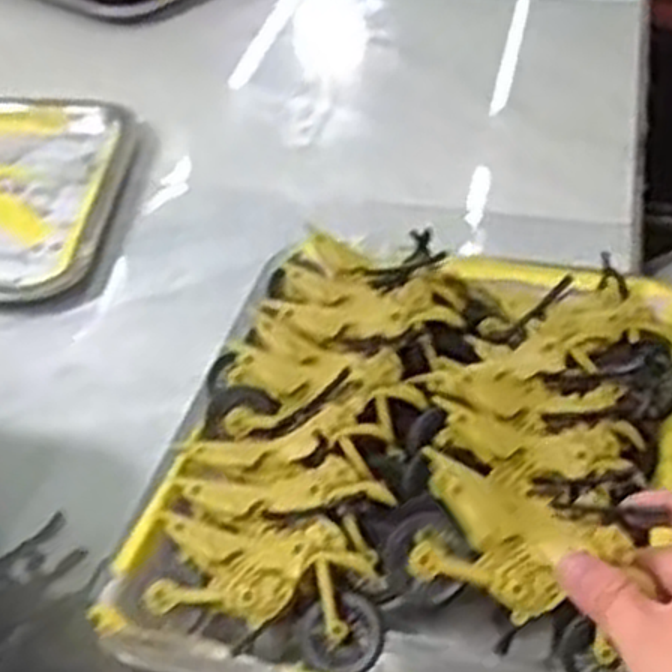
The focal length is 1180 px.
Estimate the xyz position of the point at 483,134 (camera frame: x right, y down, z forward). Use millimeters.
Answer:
(120, -162, 974)

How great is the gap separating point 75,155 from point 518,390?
46.1 cm

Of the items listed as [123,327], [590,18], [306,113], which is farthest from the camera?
[590,18]

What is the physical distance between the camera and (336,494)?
539 millimetres

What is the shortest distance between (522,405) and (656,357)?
95 millimetres

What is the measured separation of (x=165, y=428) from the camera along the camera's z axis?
0.65 metres

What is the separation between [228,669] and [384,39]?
770 mm

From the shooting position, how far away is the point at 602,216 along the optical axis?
32.67 inches

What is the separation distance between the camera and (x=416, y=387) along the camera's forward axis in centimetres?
61.0

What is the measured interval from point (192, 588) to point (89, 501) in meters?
0.11

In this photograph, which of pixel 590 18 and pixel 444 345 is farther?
pixel 590 18

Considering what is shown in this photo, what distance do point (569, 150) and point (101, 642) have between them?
1.890 feet

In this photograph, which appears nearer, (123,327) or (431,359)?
(431,359)

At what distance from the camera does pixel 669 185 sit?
1.50m

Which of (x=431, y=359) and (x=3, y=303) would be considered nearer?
(x=431, y=359)

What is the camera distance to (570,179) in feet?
2.92

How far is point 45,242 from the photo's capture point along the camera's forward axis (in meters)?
0.82

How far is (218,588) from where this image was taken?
0.52 m

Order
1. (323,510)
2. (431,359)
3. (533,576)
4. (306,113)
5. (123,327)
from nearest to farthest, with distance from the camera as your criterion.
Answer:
1. (533,576)
2. (323,510)
3. (431,359)
4. (123,327)
5. (306,113)

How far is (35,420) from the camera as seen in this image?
68.3 cm

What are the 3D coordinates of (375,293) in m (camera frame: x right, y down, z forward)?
(0.022, -0.023, 0.667)

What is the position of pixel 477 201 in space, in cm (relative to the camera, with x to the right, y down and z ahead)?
(10.3, -9.6, 86.6)

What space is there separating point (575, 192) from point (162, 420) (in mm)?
369
